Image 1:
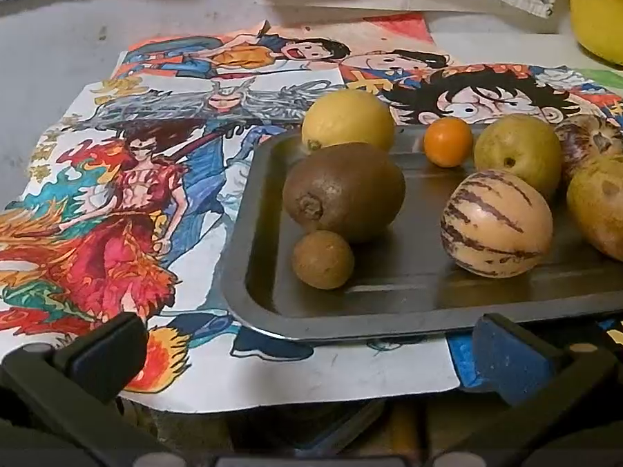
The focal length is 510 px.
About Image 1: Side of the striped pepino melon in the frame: right.
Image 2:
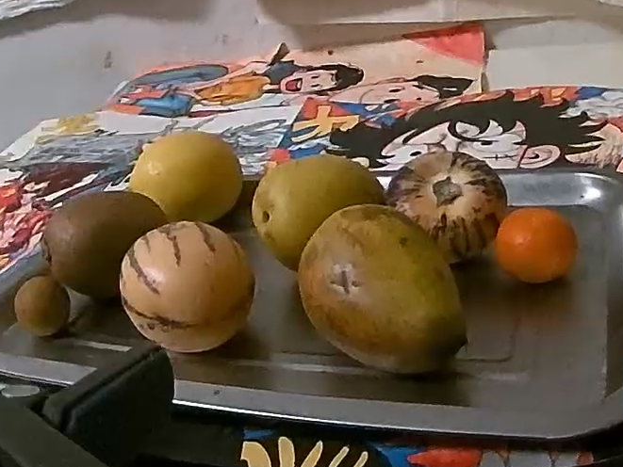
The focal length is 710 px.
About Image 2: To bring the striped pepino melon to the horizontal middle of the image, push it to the right.
